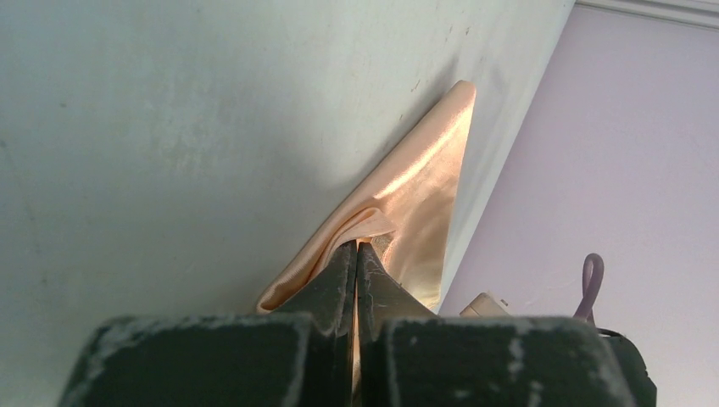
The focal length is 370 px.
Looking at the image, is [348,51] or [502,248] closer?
[348,51]

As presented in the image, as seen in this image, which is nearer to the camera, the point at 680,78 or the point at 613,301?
the point at 680,78

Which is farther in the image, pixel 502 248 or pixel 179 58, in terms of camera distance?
pixel 502 248

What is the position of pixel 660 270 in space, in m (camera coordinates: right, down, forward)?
(0.557, 0.123, 0.672)

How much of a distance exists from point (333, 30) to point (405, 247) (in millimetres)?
152

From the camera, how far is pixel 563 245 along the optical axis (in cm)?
73.9

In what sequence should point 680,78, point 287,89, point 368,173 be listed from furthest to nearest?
point 680,78 → point 368,173 → point 287,89

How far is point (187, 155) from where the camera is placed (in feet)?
0.230

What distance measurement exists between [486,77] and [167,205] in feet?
0.843

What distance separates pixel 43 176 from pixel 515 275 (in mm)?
846

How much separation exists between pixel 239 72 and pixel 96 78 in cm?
2.7

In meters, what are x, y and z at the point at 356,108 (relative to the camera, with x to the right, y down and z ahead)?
(-0.002, -0.032, 0.120)

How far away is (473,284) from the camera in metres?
0.834

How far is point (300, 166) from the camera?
10.6 cm

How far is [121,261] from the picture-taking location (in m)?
0.067

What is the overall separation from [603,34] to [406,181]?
71.1 cm

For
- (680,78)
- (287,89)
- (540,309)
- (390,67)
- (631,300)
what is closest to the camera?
(287,89)

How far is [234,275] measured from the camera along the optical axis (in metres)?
0.100

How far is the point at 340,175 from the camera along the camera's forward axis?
0.425 ft

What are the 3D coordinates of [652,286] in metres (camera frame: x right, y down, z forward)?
(0.550, 0.153, 0.681)

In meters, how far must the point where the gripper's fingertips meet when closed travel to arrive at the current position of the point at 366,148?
0.041

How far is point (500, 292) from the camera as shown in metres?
0.808

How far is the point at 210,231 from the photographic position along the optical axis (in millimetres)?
84

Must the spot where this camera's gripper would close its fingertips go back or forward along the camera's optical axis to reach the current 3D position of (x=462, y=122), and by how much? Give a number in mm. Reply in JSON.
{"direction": "forward", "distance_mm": 46}

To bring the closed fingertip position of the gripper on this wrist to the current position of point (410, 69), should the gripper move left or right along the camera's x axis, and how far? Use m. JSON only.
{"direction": "right", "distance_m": 0.021}

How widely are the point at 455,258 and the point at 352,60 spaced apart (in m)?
0.584

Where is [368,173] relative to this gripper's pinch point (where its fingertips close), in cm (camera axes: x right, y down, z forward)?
(0.4, -3.1, 0.2)
